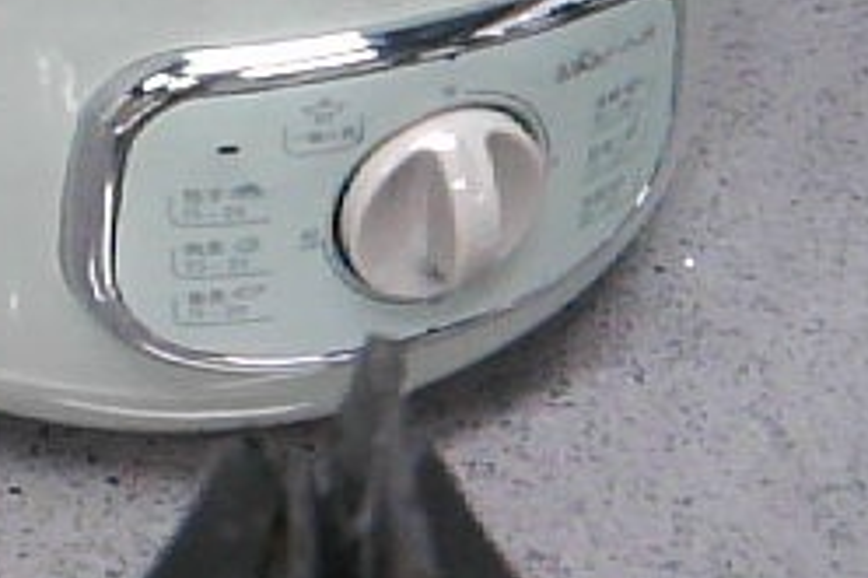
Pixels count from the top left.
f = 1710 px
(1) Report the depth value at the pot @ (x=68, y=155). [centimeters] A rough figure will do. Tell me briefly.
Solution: The camera is separated from the pot @ (x=68, y=155) by 28 cm.
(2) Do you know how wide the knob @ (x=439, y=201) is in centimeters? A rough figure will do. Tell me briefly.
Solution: The knob @ (x=439, y=201) is approximately 4 cm in width.
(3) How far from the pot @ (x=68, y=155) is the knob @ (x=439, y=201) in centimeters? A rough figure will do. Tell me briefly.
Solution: The direct distance between the knob @ (x=439, y=201) and the pot @ (x=68, y=155) works out to 6 cm.
